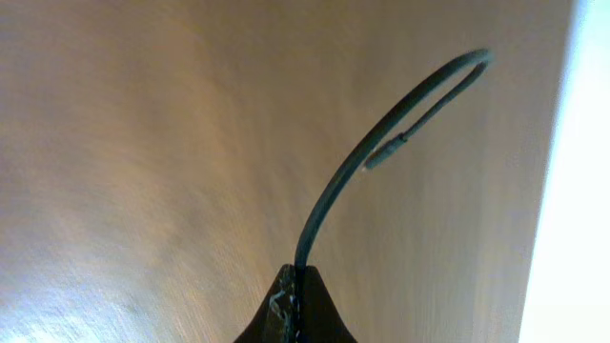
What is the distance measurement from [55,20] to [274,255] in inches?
7.57

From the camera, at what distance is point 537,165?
421mm

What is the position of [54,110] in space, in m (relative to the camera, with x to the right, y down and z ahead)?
(-0.123, -0.030, 0.150)

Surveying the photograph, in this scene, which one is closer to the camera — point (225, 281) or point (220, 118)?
point (220, 118)

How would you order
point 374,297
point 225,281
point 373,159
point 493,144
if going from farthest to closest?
1. point 493,144
2. point 374,297
3. point 373,159
4. point 225,281

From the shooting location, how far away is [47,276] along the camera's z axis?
0.554ft

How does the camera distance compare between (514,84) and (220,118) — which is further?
(514,84)

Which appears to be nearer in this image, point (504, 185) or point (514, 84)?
point (514, 84)

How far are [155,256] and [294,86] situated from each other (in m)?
0.143

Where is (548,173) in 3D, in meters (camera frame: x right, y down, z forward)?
(0.347, 0.003, 0.437)

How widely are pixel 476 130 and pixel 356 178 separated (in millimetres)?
161

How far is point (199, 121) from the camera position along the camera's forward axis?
0.185 m

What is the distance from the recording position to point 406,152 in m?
0.284

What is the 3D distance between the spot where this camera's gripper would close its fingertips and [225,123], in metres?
0.127

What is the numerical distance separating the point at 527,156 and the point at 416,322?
0.847 feet

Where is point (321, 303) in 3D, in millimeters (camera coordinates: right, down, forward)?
(4, 29, 69)

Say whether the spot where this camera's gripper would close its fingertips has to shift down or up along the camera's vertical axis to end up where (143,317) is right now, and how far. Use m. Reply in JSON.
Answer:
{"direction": "down", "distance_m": 0.063}

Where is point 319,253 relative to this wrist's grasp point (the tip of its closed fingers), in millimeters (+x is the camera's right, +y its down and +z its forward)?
(13, 37, 172)

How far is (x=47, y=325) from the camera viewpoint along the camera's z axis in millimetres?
176

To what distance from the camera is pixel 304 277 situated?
0.083 m

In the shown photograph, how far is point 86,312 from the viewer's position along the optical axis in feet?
0.606

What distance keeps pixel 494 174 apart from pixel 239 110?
325 millimetres

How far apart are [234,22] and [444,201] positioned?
10.87 inches

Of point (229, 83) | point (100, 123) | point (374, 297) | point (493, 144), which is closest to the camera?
point (100, 123)

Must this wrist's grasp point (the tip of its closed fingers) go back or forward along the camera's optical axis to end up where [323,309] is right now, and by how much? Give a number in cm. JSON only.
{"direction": "back", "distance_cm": 2.9}

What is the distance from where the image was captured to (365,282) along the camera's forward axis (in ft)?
1.015

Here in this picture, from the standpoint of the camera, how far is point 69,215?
0.545 feet
